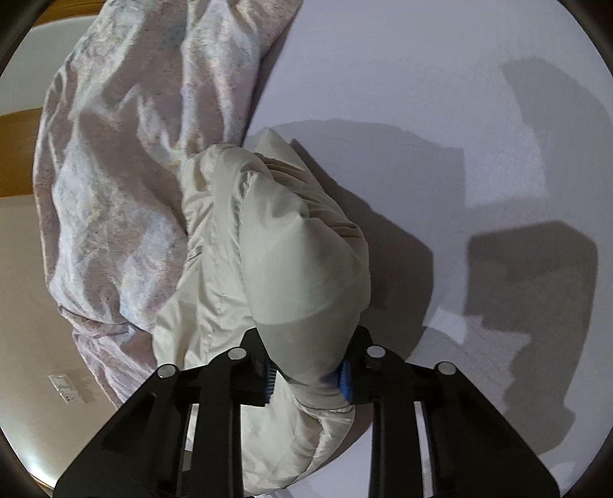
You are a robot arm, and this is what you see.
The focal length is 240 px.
Between pixel x=363, y=205 and pixel x=127, y=253, which is further from where the shot was taken?
(A) pixel x=363, y=205
(B) pixel x=127, y=253
B

What depth would a depth sensor at the camera report for pixel x=200, y=98?
(A) 0.725 m
(B) 0.194 m
(C) 0.100 m
(D) 0.375 m
B

Tell me if pixel x=344, y=341 is beyond 0.2 m from the camera.
(A) No
(B) Yes
A

Compare the depth of pixel x=153, y=153 and pixel x=417, y=329. Which is farther?
(A) pixel x=417, y=329
(B) pixel x=153, y=153
B

